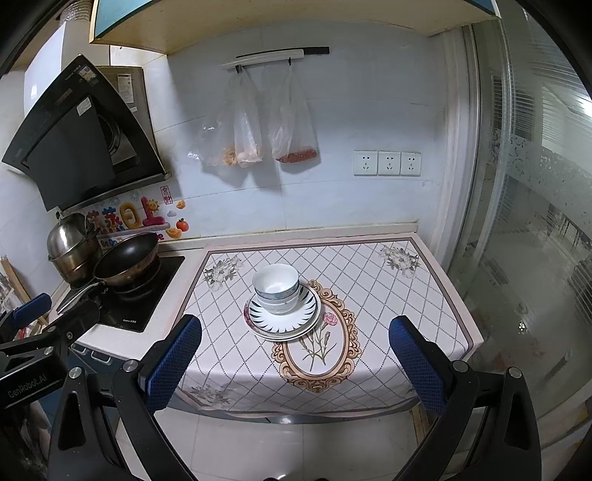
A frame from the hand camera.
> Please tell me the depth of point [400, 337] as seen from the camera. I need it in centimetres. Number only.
10.1
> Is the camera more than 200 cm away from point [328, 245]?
Nope.
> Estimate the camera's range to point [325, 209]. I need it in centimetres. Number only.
86.2
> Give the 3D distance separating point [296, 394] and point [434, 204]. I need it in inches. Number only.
34.5
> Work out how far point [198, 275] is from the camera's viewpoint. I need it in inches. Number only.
31.6
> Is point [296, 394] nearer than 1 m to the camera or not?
Yep.
